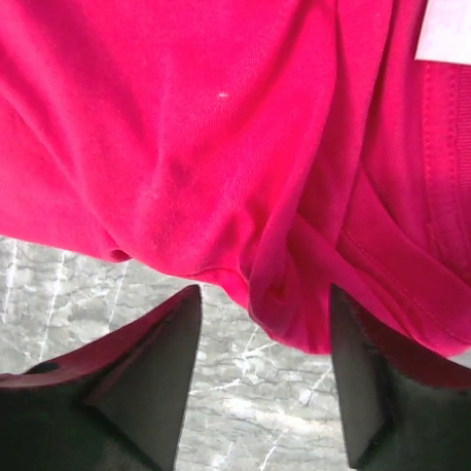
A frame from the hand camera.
If the fingertips moved straight toward the white label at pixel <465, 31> and could travel 20 cm, would they fall short of it?
=> no
Toward which side of the frame must the white label be moved to get to the t-shirt at pixel <267, 149>? Say left or right.
=> left
Should the white label go down or up in the frame in order to reach the t-shirt at pixel <267, 149>?
=> down
